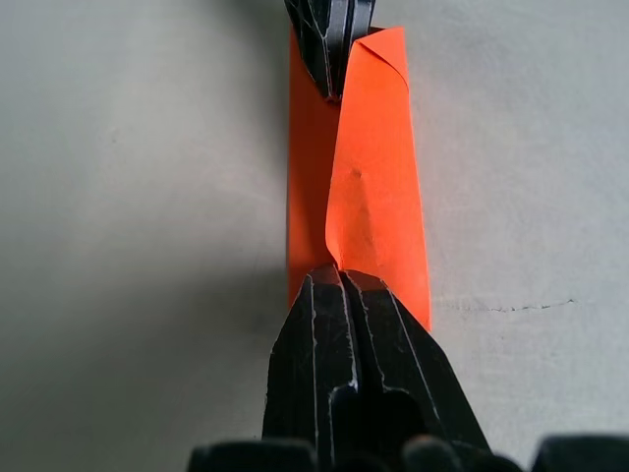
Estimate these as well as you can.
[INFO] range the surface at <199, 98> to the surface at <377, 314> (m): 0.108
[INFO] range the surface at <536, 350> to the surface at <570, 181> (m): 0.068
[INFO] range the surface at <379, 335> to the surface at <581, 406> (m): 0.078
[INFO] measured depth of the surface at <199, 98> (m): 0.140
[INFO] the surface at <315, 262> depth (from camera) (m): 0.106
